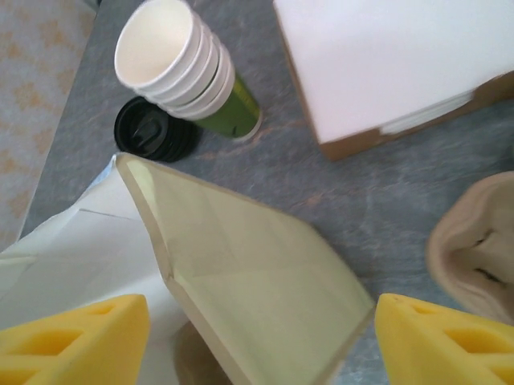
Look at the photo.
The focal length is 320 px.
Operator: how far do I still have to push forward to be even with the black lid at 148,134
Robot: 13.9 in from the fingertips.
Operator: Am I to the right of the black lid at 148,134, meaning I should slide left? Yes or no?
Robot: Yes.
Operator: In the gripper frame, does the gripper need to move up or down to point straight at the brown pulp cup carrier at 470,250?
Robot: Go down.
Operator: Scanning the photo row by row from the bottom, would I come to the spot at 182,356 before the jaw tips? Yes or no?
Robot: Yes.
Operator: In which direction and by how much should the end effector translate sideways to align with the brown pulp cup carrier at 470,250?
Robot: Just about 6.8 in right.
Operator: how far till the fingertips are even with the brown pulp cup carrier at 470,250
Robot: Around 5.5 in to go.
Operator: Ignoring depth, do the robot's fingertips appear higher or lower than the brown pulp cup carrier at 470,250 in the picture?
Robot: In the picture, the robot's fingertips appear lower than the brown pulp cup carrier at 470,250.
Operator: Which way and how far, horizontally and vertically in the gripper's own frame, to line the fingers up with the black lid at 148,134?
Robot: It's 6.1 in left and 1.9 in down in the gripper's frame.
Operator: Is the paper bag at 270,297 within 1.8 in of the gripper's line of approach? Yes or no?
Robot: Yes.
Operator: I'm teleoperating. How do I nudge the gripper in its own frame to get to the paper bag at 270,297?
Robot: In the end effector's own frame, reaching the paper bag at 270,297 takes a move of 0.2 in right, 1.1 in down and 1.2 in forward.
